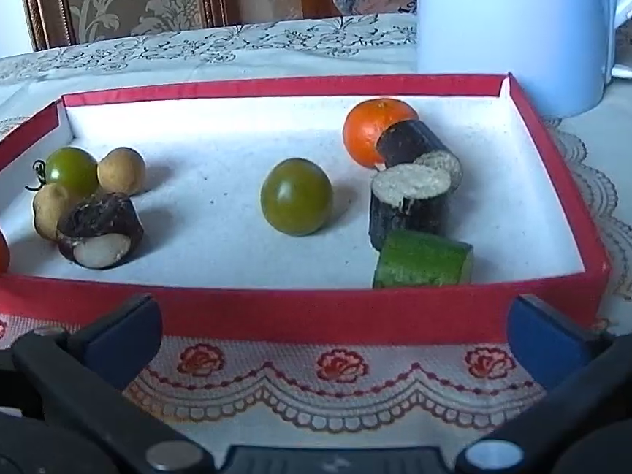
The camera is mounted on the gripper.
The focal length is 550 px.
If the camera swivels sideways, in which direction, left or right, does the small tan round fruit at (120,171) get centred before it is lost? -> Left.
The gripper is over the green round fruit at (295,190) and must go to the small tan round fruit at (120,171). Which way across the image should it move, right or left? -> Left.
